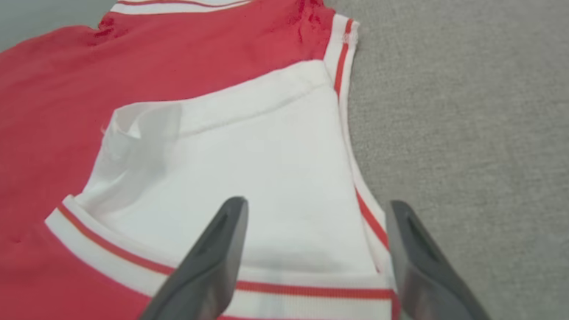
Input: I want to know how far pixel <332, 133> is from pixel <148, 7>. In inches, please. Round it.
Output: Approximately 8 inches.
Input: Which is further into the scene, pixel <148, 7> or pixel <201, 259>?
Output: Pixel <148, 7>.
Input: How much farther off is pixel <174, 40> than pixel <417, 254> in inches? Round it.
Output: Approximately 7 inches.
